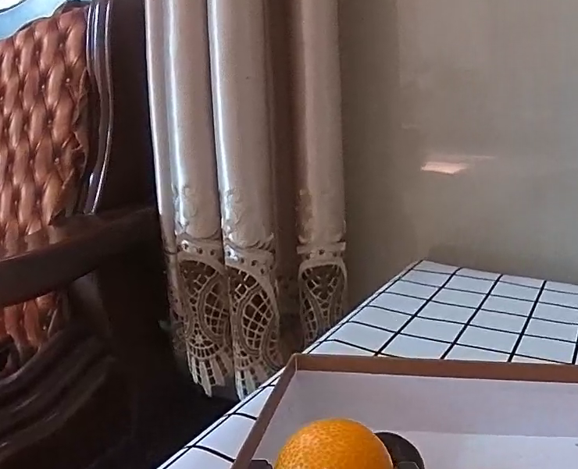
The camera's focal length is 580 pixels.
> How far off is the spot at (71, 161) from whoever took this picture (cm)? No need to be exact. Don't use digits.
sixty-nine centimetres
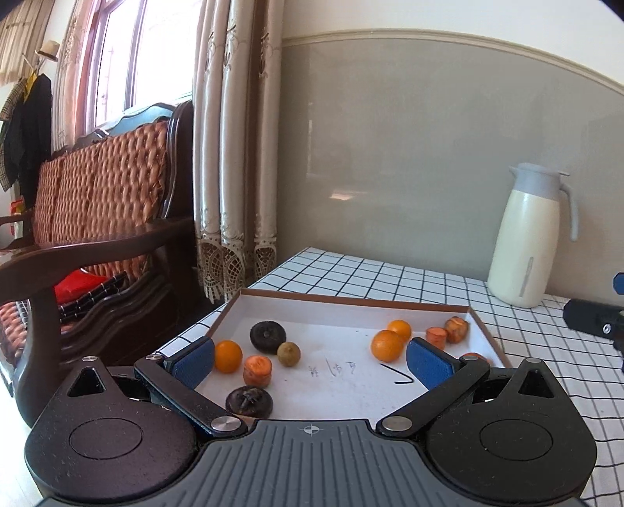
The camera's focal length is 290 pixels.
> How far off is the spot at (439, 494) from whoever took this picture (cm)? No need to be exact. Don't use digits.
four centimetres
